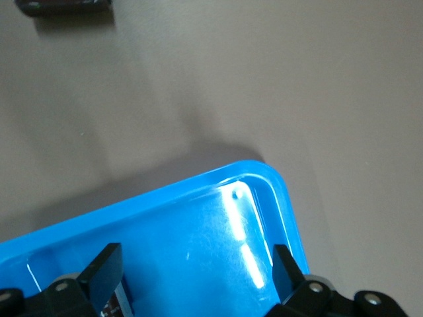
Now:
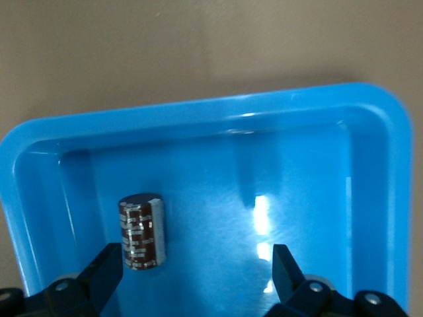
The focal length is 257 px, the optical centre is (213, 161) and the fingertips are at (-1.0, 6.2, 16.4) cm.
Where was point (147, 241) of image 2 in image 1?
[114, 310]
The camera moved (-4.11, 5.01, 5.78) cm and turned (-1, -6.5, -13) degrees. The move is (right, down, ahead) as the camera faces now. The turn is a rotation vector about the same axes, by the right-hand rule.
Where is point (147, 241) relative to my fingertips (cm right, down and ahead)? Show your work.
Match in image 1: (114, 310)
Lens distortion: small
Corrected for the turn = (114, 310) rotated by (1, 6.5, 13) degrees = (118, 277)
Parallax in y = 277 − 241 = 36 px
Pixels from centre = 277 − 161 = 116 px
Depth = (focal length × move down − pixels from centre × move ahead) ÷ parallax = (257 × 5.01 − 116 × 5.78) ÷ 36 = (1287.57 − 670.48) ÷ 36 = 617.09 ÷ 36 = 17.1 cm
Right of the camera = (x − centre x) × depth ÷ focal length = (147 − 213) × 17.1 ÷ 257 = -4.4 cm
Down from the camera = (y − centre y) × depth ÷ focal length = (241 − 161) × 17.1 ÷ 257 = 5.3 cm
Offset = (right, down, depth) − fingertips = (-4.4, 5.3, 17.1) − (-1.0, 6.2, 16.4) = (-3.4, -0.9, 0.7) cm
Between the fingers? maybe
